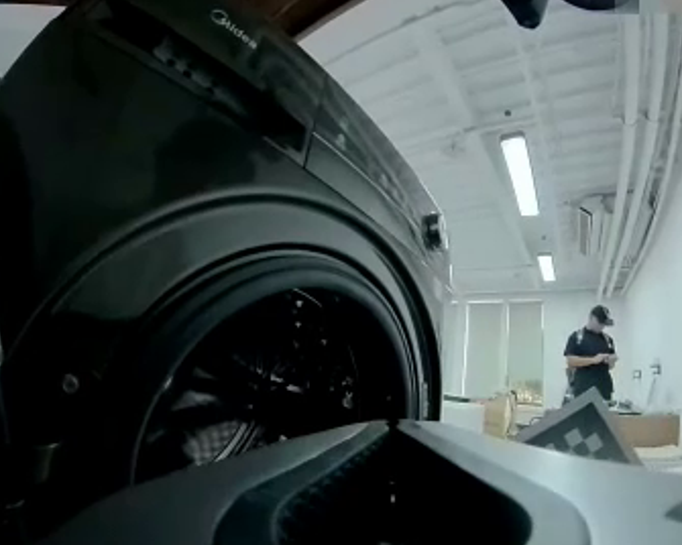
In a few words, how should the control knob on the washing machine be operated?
Grip its rim and rotate gently.

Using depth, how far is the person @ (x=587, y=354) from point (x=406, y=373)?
310.2 centimeters

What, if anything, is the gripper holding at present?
The gripper does not appear to be holding anything.

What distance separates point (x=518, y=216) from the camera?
324.2 centimeters

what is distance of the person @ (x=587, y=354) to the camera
236.2 centimeters

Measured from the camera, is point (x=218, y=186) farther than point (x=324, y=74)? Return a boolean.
false

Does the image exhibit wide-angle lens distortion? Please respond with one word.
Yes

